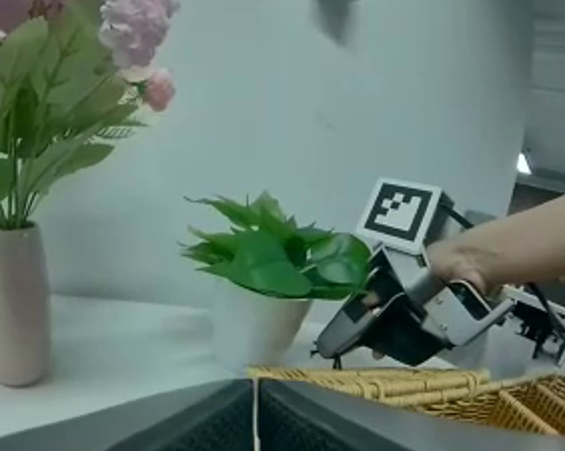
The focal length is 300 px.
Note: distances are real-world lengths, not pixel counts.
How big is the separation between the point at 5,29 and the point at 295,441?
0.194 meters

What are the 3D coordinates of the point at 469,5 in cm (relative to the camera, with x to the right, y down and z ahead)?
(69.1, -79.5, 88.3)

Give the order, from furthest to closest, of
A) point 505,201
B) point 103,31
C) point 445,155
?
point 505,201, point 445,155, point 103,31

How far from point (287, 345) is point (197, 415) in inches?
9.96

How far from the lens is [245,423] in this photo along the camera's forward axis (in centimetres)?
9.3

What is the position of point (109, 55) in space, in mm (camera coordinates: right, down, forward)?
(-85, -86, 126)

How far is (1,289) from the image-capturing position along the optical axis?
0.520 ft

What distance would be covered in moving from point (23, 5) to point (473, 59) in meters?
1.316

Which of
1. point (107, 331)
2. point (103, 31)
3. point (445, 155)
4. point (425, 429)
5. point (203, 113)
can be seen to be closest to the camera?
point (425, 429)

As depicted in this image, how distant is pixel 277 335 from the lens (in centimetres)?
29.9

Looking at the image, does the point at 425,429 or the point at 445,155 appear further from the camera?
the point at 445,155

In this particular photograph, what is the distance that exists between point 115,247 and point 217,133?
21.3 centimetres

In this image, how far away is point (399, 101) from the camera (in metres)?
0.694

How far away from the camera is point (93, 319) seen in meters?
0.304

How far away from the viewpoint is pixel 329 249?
0.966 feet

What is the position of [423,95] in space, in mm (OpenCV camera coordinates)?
(389, -355, 766)

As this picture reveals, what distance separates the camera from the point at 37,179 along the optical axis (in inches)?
6.69

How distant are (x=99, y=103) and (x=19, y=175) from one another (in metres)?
0.073

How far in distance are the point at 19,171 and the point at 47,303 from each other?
11.0 cm

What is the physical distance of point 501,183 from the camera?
1.593m

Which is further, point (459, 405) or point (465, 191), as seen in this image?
point (465, 191)

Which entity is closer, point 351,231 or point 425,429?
point 425,429

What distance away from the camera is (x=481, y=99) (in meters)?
1.092
